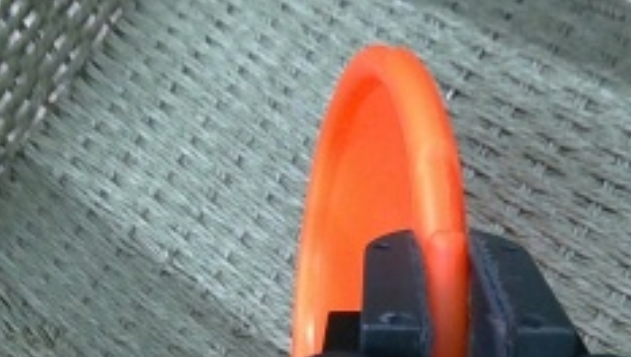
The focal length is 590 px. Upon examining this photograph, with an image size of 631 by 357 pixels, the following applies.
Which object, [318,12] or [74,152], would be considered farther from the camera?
[74,152]

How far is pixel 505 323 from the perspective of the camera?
72 millimetres

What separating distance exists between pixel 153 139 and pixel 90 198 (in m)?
0.043

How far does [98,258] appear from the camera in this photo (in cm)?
29.5

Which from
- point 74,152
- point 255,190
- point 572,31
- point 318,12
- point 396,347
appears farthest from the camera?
point 74,152

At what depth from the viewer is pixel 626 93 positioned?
228 millimetres

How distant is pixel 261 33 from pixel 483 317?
247mm

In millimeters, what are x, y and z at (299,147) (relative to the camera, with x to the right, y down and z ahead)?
(-7, -14, 275)

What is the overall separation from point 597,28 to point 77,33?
0.253 metres

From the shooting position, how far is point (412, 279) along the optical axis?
0.084 meters

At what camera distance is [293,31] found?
0.299 meters

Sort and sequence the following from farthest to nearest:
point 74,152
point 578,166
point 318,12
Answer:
1. point 74,152
2. point 318,12
3. point 578,166

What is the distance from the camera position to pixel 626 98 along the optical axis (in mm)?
227

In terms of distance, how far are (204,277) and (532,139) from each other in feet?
0.509

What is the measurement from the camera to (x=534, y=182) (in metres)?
0.229

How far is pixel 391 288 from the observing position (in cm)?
8.2

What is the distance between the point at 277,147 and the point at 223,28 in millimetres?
78

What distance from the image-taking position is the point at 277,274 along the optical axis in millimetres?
257

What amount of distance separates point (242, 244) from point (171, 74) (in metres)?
0.103

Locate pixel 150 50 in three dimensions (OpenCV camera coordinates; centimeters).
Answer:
(-8.5, -6.6, 32.8)

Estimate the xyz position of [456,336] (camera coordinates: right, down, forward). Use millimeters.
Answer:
(22, 24, 87)

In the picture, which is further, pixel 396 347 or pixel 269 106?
pixel 269 106

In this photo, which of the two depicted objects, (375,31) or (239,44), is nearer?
(375,31)
